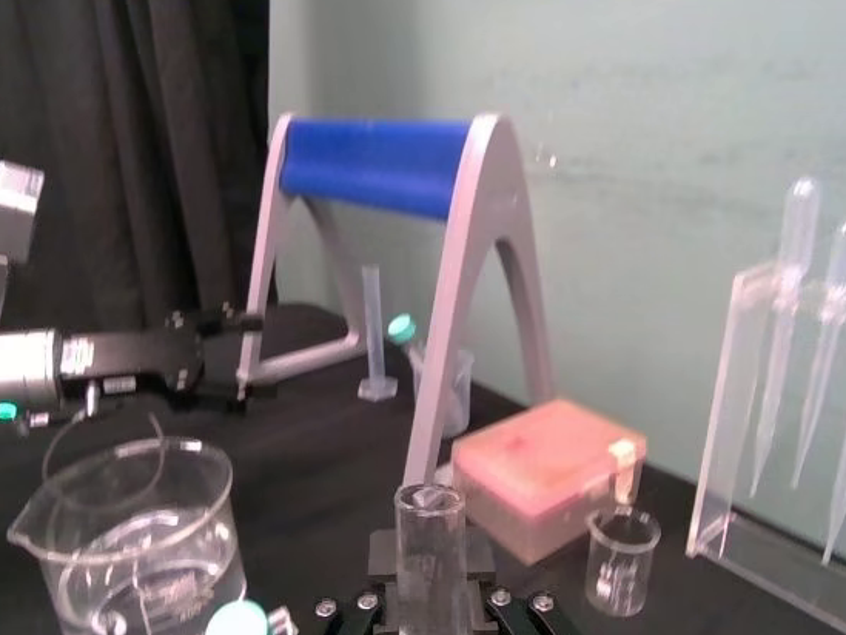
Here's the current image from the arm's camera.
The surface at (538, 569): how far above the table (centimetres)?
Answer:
0.0 cm
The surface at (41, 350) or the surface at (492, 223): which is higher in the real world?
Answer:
the surface at (492, 223)
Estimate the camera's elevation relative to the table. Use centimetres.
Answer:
29.3 cm
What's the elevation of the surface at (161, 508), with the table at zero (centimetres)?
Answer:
8.7 cm
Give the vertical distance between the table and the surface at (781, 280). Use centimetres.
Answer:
18.6 cm
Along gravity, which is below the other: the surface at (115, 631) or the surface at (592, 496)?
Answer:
the surface at (592, 496)
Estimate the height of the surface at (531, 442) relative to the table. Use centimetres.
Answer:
5.5 cm
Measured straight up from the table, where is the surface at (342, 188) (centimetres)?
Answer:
21.7 cm
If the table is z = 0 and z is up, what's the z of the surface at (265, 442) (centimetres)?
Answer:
0.0 cm
